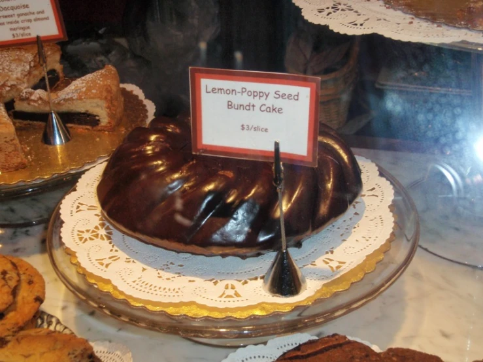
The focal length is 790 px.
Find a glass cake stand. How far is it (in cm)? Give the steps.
Location: (251, 323)
Endpoints: (76, 295), (405, 268)
Span in the image = sqrt((405 - 76)**2 + (295 - 268)**2) = 330 px
Real span ~ 27.4 cm
Distance = focal length * real span / span in the image = 790 * 27.4 / 330 = 65.6 cm
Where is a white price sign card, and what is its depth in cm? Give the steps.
Location: (255, 114)
Endpoints: (191, 105), (317, 125)
Span in the image = sqrt((317 - 191)**2 + (125 - 105)**2) = 128 px
Real span ~ 10.6 cm
Distance = focal length * real span / span in the image = 790 * 10.6 / 128 = 65.4 cm
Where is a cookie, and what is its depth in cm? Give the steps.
Location: (331, 351)
Endpoints: (276, 360), (378, 353)
Span in the image = sqrt((378 - 276)**2 + (360 - 353)**2) = 102 px
Real span ~ 8.2 cm
Distance = focal length * real span / span in the image = 790 * 8.2 / 102 = 63.5 cm
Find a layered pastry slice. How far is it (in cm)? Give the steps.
Location: (77, 102)
Endpoints: (14, 110), (121, 97)
Span in the image = sqrt((121 - 14)**2 + (110 - 97)**2) = 108 px
Real span ~ 13.4 cm
Distance = focal length * real span / span in the image = 790 * 13.4 / 108 = 98.0 cm
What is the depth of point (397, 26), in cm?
75.4
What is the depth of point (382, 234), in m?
0.720
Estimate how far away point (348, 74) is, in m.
1.050
